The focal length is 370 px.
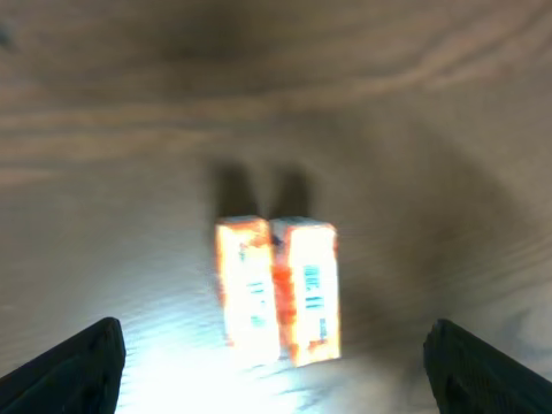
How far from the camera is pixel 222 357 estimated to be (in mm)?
242

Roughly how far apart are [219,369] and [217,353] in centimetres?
1.1

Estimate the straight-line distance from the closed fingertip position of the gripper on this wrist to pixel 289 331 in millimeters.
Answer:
111

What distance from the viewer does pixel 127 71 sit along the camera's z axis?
8.82 inches

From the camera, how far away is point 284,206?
0.247m

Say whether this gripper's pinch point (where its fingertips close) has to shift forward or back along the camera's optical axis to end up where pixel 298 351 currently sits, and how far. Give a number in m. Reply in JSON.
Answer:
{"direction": "forward", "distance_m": 0.102}

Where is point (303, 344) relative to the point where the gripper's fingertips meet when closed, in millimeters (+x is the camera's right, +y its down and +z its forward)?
(16, 39, 101)

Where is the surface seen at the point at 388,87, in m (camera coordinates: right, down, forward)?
(0.078, -0.083, 0.261)

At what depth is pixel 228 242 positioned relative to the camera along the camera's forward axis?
0.188 m

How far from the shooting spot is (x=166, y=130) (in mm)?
230

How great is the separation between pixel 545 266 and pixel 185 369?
283mm

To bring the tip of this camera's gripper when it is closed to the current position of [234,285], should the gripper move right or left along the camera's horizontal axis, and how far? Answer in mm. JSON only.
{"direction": "left", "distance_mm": 19}

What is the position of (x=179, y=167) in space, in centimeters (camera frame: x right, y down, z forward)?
(-6.0, -2.5, 23.3)

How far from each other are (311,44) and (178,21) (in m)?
0.086

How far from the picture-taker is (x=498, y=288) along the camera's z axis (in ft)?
0.939

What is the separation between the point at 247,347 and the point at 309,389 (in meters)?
0.092

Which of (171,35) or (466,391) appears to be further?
(171,35)

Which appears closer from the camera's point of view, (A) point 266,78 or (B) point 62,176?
(B) point 62,176

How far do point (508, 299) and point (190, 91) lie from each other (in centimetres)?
28.0

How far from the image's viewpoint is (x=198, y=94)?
0.234 m

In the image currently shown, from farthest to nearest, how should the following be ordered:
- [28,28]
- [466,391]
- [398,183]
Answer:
1. [398,183]
2. [28,28]
3. [466,391]

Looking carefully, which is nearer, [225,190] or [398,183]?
[225,190]

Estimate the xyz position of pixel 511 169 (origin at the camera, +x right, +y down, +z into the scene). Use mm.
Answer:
(180, -29, 286)

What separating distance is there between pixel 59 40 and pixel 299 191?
171 mm

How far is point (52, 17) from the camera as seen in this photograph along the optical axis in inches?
8.44

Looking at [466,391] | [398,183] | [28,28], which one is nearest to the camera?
[466,391]

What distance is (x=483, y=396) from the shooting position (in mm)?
70
